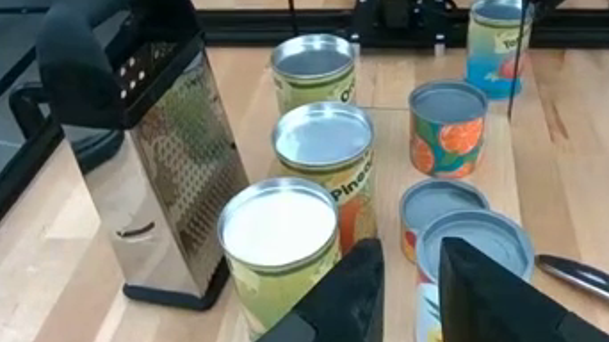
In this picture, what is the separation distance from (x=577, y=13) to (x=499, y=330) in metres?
0.772

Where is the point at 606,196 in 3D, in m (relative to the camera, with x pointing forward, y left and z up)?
(0.503, -0.275, -0.024)

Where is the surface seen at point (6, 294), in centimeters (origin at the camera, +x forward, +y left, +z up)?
(49.5, 24.3, -10.1)

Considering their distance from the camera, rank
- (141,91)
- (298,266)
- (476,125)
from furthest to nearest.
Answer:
(476,125)
(141,91)
(298,266)

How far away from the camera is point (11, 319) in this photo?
0.475 m

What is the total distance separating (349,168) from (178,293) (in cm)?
18.5

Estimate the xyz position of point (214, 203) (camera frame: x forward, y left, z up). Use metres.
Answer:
(0.474, 0.071, -0.026)

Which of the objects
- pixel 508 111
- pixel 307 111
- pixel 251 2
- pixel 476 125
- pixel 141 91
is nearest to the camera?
pixel 141 91

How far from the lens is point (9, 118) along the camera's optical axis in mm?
2270

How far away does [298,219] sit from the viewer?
328 millimetres

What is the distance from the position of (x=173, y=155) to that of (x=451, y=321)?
1.099 feet

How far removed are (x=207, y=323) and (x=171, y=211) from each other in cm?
9.9

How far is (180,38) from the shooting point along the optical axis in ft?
1.349

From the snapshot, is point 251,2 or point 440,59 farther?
point 251,2

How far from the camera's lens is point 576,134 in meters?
0.572

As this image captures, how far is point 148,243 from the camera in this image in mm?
429

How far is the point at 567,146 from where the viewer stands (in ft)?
1.834

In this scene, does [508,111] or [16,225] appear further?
[508,111]

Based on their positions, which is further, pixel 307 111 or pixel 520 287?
pixel 307 111

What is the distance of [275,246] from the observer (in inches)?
12.44

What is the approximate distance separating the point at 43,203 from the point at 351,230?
334mm

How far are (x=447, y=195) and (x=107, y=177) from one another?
23.9 cm

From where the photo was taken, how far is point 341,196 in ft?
1.233
